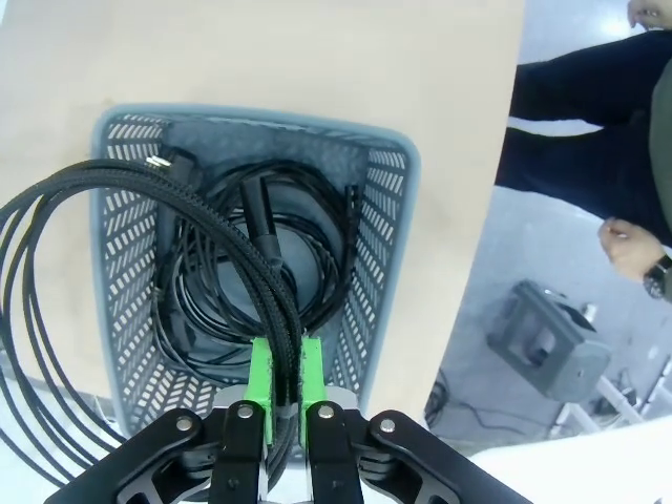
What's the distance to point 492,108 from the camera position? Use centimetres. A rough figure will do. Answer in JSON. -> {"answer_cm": 35}
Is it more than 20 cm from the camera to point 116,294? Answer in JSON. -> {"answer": true}
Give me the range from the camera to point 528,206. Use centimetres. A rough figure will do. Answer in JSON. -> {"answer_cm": 130}
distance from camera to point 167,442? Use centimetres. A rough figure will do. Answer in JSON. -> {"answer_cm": 8}
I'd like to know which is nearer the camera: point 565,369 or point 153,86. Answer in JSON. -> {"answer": "point 153,86"}
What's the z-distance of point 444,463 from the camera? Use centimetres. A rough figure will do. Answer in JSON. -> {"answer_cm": 8}
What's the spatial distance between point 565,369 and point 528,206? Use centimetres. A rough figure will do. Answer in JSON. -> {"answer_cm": 60}
